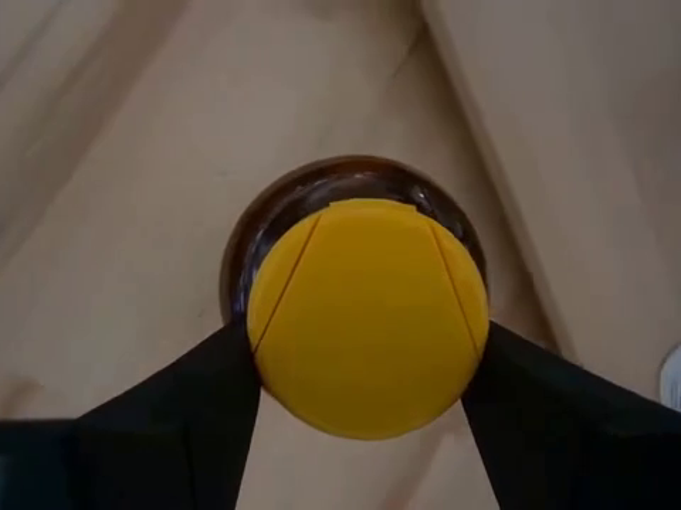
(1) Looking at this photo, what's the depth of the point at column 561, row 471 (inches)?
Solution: 2.7 in
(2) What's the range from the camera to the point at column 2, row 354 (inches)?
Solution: 8.4 in
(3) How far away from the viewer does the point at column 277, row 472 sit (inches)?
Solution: 9.8 in
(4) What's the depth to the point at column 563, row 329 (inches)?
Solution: 9.6 in
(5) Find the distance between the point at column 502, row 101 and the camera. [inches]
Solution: 9.2 in
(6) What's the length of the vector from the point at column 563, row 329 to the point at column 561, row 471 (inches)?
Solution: 7.7 in
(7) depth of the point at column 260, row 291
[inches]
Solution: 3.3 in
